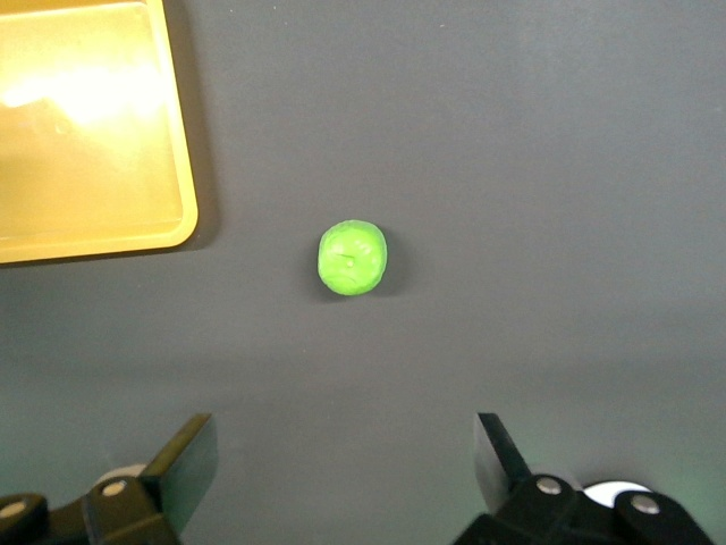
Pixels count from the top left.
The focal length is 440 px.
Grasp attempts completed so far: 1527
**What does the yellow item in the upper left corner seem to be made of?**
It seems to be made of glossy plastic.

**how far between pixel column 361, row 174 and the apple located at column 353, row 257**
approximately 10.0 cm

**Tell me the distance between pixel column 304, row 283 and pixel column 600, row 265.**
approximately 32.4 cm

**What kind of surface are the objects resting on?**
A plain, smooth grey surface

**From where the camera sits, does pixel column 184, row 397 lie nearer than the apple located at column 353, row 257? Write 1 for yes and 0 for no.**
0

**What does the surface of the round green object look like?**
It is shiny and slightly dimpled, with small bright highlights.

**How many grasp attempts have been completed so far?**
1527 grasp attempts have been completed so far.

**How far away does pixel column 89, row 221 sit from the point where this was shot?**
approximately 47.2 cm

